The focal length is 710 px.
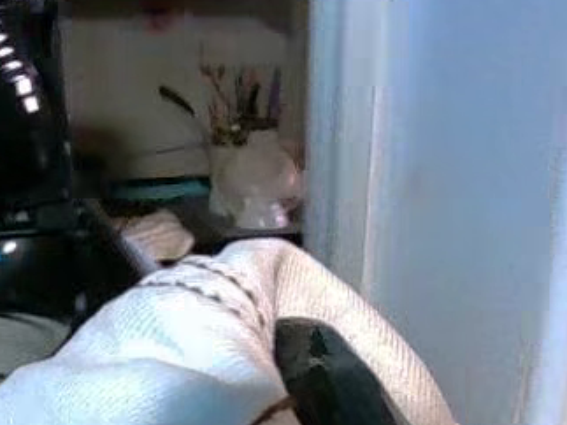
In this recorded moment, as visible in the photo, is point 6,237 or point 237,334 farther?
point 6,237

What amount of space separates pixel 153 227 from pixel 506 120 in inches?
25.96

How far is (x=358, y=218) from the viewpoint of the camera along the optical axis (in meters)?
0.38

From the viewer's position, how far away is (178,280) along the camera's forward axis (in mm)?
85

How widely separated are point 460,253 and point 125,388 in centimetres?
26.8

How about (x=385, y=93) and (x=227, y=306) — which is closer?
(x=227, y=306)

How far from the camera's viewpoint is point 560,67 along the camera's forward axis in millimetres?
257

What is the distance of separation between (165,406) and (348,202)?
0.33 m

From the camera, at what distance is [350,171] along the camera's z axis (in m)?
0.38

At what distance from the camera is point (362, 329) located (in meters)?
0.11

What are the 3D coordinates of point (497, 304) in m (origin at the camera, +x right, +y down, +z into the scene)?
(0.083, 0.037, 0.291)

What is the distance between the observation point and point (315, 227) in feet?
1.37

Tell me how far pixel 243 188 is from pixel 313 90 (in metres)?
0.78

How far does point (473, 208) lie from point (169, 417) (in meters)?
0.26

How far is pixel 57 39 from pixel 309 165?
16.46 inches

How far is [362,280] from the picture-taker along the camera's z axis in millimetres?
389

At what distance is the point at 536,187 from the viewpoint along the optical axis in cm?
26.9

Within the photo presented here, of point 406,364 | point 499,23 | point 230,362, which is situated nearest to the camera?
point 230,362

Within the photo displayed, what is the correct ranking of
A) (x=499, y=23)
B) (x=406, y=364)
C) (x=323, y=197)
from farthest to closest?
(x=323, y=197) → (x=499, y=23) → (x=406, y=364)

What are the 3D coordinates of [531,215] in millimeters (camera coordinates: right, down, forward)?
(88, 2, 271)

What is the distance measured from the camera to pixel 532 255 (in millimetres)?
271

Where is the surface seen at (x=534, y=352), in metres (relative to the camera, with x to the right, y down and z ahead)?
(0.091, 0.052, 0.272)
